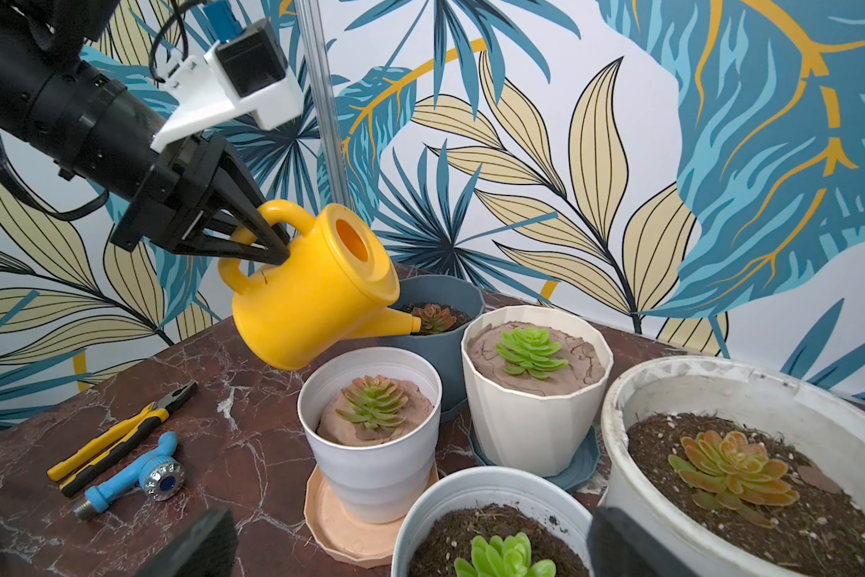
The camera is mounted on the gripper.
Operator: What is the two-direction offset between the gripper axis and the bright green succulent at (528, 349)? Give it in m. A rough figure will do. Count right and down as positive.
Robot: [0.11, 0.10]
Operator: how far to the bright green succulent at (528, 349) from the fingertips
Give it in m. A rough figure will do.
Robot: 0.28
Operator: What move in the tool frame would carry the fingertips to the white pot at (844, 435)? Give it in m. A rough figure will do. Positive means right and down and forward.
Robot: [0.28, 0.09, 0.13]
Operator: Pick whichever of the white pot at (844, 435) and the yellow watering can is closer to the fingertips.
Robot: yellow watering can
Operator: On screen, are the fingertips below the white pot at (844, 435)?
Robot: yes
